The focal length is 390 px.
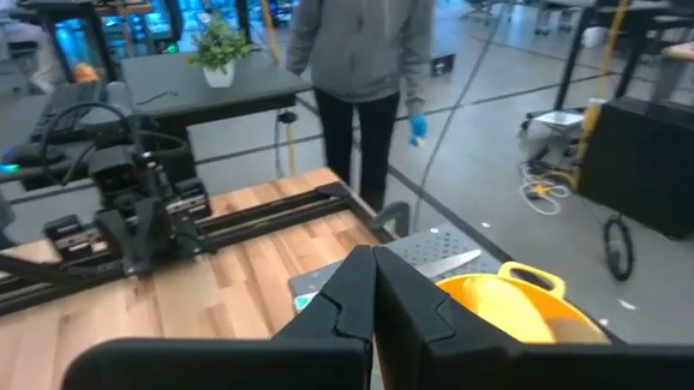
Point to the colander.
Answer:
(524, 294)

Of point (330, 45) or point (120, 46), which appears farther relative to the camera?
point (120, 46)

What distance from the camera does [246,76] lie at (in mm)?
1150

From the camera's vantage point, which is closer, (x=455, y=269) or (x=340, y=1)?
(x=455, y=269)

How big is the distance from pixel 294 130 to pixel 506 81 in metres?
2.62

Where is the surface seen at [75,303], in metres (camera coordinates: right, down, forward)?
(-0.433, 0.172, 0.605)

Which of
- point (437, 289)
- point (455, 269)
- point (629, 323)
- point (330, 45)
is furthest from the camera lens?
point (629, 323)

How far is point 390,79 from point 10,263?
1192 mm

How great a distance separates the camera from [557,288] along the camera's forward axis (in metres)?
0.33

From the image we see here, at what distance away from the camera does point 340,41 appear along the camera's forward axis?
1.28 m

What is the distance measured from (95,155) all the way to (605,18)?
2965 millimetres

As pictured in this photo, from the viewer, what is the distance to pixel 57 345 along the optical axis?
0.54 metres

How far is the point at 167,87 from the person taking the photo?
1.07 metres

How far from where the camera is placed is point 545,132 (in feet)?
10.35

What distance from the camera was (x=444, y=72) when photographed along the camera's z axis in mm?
4812

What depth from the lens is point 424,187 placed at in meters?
2.57

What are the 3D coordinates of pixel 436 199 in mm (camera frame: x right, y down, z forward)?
(559, 30, 2447)

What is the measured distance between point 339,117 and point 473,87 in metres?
3.27
